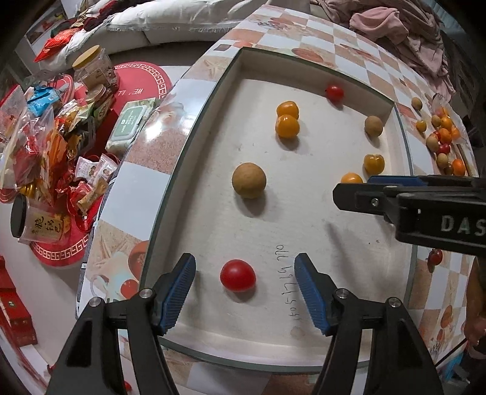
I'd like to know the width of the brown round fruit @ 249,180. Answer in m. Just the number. 0.024
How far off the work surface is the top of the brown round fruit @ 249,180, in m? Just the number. 0.026
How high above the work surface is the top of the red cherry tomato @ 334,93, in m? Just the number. 0.018
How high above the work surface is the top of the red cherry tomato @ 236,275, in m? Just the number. 0.023
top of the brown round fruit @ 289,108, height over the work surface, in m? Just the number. 0.021
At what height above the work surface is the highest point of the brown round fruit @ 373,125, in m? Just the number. 0.021
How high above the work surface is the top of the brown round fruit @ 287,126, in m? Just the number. 0.022
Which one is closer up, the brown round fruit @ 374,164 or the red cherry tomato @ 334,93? brown round fruit
